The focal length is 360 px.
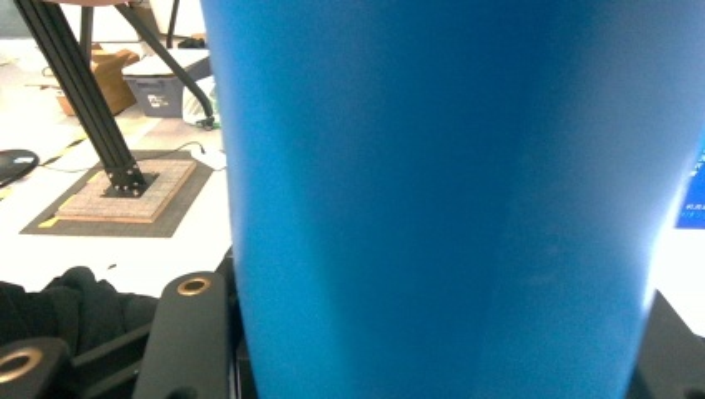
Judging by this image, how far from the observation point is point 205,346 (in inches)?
2.70

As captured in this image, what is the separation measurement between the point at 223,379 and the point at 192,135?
2071 millimetres

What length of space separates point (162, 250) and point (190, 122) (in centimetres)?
102.5

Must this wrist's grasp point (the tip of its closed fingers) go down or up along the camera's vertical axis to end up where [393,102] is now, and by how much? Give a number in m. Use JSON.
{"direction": "up", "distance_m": 0.017}

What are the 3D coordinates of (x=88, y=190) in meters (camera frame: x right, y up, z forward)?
(-1.125, 0.036, 1.536)

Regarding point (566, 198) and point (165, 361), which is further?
point (165, 361)

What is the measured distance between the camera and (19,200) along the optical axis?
1.526 metres

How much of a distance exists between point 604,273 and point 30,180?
2204 mm

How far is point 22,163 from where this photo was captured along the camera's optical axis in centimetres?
175.4

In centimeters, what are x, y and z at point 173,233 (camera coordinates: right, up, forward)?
(-64.7, -12.6, 130.9)

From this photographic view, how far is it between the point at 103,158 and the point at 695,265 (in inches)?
67.12

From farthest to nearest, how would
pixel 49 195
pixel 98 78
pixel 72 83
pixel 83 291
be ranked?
pixel 98 78, pixel 49 195, pixel 72 83, pixel 83 291

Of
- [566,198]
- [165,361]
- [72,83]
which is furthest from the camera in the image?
[72,83]

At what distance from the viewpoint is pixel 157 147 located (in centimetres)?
183.1

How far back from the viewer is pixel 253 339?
72mm

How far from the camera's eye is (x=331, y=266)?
52 mm

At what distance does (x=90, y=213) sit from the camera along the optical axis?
1.412 m

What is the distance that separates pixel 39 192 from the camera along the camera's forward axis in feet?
5.160

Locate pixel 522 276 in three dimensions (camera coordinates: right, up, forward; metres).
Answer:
(0.023, -0.010, 0.048)

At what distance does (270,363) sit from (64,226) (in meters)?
1.696

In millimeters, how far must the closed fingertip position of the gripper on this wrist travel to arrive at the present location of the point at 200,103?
2113

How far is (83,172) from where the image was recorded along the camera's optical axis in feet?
5.547

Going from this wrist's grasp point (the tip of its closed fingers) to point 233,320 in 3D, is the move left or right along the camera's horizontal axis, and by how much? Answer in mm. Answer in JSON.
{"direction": "left", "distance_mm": 36}

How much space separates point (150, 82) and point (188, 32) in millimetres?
1254

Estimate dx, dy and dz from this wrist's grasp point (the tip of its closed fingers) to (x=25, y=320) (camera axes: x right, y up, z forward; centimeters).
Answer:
(-30.0, -10.2, 20.9)

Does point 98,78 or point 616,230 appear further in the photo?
point 98,78

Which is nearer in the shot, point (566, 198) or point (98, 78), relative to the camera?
point (566, 198)
